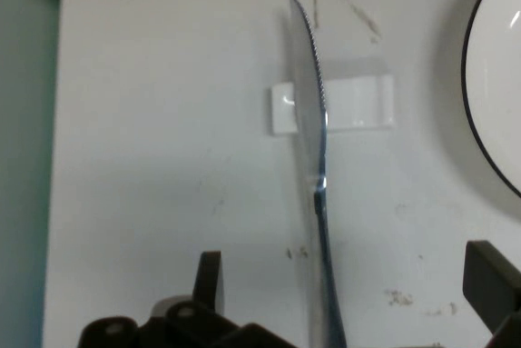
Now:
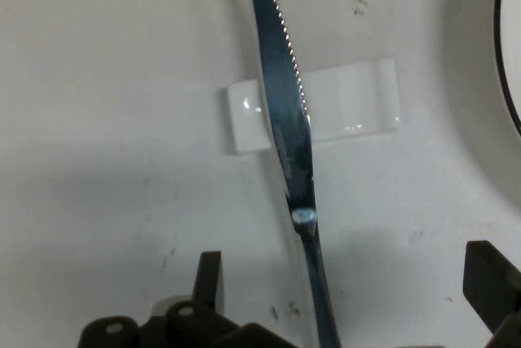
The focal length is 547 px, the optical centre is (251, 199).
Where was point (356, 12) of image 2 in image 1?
[372, 41]
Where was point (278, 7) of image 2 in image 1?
[313, 33]
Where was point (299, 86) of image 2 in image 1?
[322, 90]
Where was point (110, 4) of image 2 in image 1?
[195, 23]
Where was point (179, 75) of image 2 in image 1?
[238, 77]
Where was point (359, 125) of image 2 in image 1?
[363, 122]
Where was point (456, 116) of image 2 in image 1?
[438, 122]
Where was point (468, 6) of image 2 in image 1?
[455, 41]
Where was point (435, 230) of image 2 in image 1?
[414, 205]
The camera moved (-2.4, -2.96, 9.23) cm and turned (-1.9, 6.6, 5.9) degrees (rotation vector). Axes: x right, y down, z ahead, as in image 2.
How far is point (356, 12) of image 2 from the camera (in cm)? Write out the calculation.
In image 1: (372, 41)
Lens distortion: small
With the camera's turn undone = (372, 41) rotated by (1.9, -6.6, -5.9) degrees = (291, 16)
Disparity in x = 291 - 356 = -65 px
Pixels from centre = 291 - 251 = 40 px
Depth = (focal length * move right - pixels from centre * move ahead) / disparity = (547 * (-2.4) - 40 * 9.23) / (-65) = (-1312.8 - 369.2) / (-65) = -1682 / (-65) = 25.9 cm
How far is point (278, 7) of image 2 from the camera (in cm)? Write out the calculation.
In image 1: (313, 33)
Lens distortion: small
With the camera's turn undone = (313, 33) rotated by (1.9, -6.6, -5.9) degrees = (232, 12)
Disparity in x = 232 - 278 = -46 px
Pixels from centre = 232 - 251 = -19 px
Depth = (focal length * move right - pixels from centre * move ahead) / disparity = (547 * (-2.4) - (-19) * 9.23) / (-46) = (-1312.8 - (-175.37)) / (-46) = -1137.43 / (-46) = 24.7 cm
